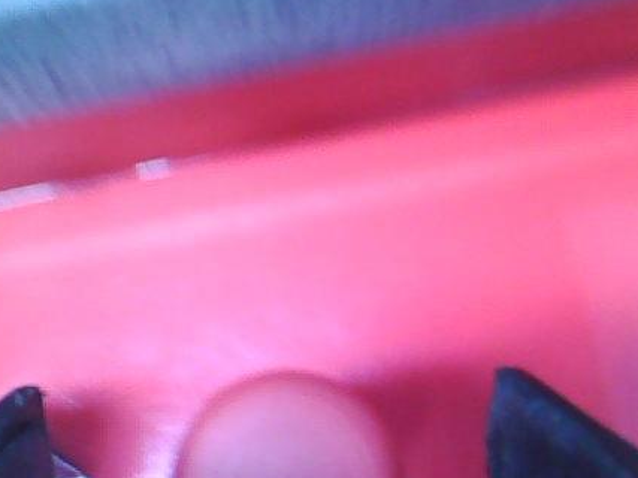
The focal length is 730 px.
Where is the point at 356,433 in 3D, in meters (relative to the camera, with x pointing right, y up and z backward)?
(0.006, -0.032, -0.122)

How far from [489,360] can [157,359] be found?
0.298ft

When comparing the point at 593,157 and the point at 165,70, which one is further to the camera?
the point at 593,157

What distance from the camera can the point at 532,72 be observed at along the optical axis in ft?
0.66

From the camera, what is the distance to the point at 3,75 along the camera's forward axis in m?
0.15

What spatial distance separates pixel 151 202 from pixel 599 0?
0.13m

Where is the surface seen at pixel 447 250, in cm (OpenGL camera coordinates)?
(3.6, -0.3, -20.8)

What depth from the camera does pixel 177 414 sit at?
199 mm

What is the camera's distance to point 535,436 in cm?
10.0

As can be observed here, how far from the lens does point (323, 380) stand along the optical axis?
128 mm

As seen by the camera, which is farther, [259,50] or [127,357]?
[127,357]

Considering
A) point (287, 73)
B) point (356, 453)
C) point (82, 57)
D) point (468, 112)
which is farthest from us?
point (468, 112)

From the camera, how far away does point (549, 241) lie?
20.6cm

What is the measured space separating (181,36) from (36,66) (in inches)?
1.20

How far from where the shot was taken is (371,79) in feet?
0.60

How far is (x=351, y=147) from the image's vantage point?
21.6 centimetres

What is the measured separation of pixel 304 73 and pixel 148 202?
0.07 m

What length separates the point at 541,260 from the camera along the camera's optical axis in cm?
20.5

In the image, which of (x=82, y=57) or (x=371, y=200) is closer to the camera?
(x=82, y=57)

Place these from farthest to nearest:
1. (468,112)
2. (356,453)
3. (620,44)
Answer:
(468,112) > (620,44) > (356,453)

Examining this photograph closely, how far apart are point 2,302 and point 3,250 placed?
1.6 cm

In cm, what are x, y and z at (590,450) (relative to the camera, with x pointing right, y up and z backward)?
(3.2, -2.5, -9.1)

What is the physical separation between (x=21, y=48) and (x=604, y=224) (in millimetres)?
154
